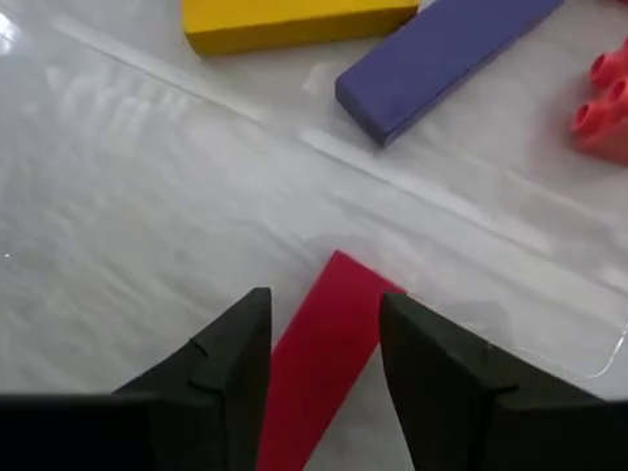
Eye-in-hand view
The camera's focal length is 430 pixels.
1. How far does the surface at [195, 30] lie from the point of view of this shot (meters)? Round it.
0.13 meters.
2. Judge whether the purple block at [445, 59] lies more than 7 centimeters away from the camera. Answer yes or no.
Yes.
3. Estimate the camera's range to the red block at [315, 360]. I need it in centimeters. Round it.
12 centimeters.
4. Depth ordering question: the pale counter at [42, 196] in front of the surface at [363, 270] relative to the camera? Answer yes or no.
No.
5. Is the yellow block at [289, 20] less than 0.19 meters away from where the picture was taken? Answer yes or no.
Yes.
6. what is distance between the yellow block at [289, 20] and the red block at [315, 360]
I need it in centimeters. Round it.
11 centimeters.
